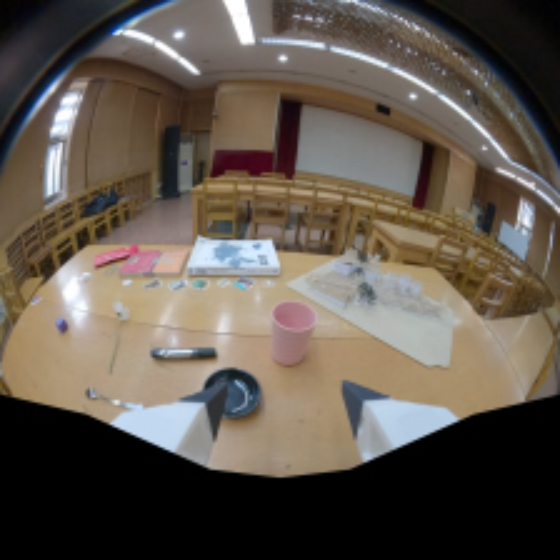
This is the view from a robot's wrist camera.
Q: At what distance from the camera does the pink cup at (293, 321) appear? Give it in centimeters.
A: It's 42.2 centimeters away.
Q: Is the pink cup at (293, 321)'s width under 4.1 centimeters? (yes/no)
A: No
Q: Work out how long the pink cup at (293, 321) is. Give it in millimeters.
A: 113 millimeters end to end.
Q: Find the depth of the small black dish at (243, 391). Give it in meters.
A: Around 0.330 meters.
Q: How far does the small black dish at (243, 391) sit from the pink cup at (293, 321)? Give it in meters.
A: Looks like 0.165 meters.
